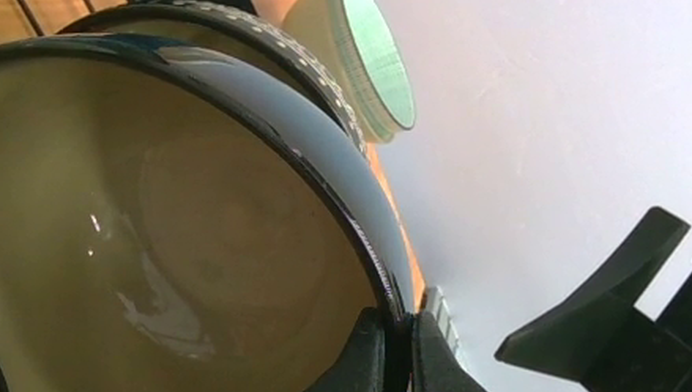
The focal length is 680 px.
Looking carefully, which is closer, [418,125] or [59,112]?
[59,112]

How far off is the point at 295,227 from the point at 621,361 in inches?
9.52

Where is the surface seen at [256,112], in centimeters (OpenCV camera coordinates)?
(-1.6, -1.5, 12.7)

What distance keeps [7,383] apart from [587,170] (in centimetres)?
61.7

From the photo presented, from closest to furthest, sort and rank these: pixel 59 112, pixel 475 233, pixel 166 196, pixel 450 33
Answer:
pixel 59 112, pixel 166 196, pixel 450 33, pixel 475 233

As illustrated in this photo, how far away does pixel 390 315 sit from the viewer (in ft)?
0.428

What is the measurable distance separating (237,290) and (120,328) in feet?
0.119

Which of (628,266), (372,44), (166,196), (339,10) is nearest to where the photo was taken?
(166,196)

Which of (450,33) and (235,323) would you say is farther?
(450,33)

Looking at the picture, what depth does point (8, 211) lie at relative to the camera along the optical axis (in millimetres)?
175

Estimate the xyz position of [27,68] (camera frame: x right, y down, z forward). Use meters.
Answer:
(-0.063, -0.025, 0.142)

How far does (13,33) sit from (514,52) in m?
0.507

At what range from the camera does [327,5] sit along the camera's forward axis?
422 millimetres

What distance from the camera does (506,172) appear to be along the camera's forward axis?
708 mm

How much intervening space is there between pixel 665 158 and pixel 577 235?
12.0cm

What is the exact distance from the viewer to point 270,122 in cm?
12.7

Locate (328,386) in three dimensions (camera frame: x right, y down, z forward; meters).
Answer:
(-0.002, 0.028, 0.098)

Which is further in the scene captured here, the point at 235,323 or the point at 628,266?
the point at 628,266

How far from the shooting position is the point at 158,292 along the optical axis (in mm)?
192

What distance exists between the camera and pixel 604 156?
0.684 m

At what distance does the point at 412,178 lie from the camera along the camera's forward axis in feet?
2.389

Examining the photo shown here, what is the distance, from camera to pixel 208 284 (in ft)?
0.616

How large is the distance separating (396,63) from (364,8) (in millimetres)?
49
